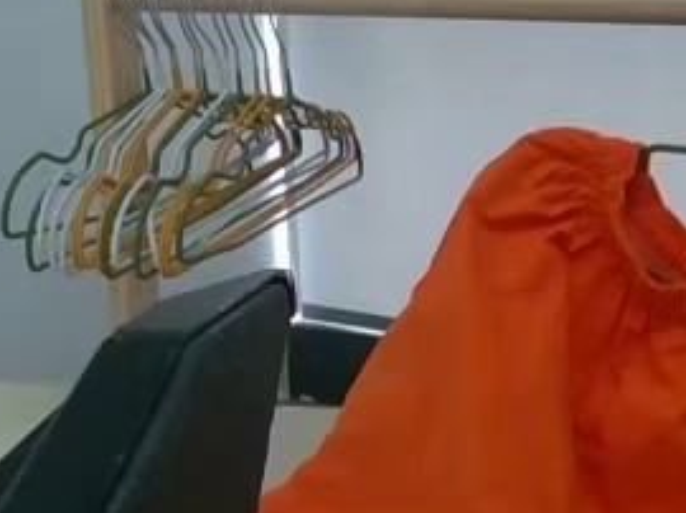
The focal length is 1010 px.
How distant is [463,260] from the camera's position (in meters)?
0.457

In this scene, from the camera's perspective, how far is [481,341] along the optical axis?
17.34 inches

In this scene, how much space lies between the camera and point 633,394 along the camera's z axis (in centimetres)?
44.2

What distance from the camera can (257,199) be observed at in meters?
0.797

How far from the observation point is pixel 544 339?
432 mm

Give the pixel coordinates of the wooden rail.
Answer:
[684,3]

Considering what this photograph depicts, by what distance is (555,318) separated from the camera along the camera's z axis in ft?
1.425

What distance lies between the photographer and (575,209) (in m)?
0.449

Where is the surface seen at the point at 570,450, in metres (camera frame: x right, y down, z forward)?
(0.096, 0.083, 0.419)

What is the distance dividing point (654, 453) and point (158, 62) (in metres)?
0.523

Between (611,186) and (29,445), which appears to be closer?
(29,445)

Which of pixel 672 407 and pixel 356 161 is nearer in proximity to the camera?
pixel 672 407

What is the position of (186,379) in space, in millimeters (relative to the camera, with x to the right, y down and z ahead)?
(-11, 9, 78)

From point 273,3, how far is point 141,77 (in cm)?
12.4

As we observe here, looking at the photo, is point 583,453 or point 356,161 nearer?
point 583,453

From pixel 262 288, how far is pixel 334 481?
15.33 inches

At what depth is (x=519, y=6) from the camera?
699 mm
